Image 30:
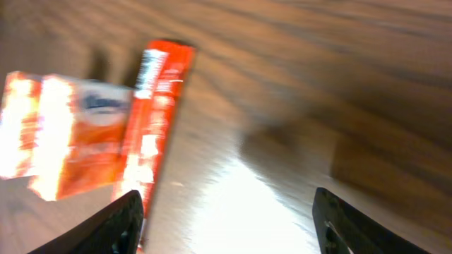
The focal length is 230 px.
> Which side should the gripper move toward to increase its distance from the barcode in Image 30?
Right.
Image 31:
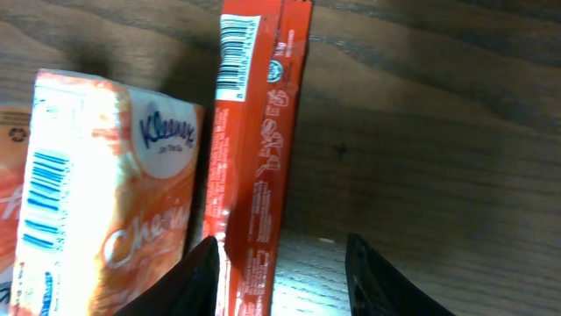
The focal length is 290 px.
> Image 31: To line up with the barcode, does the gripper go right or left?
Left.
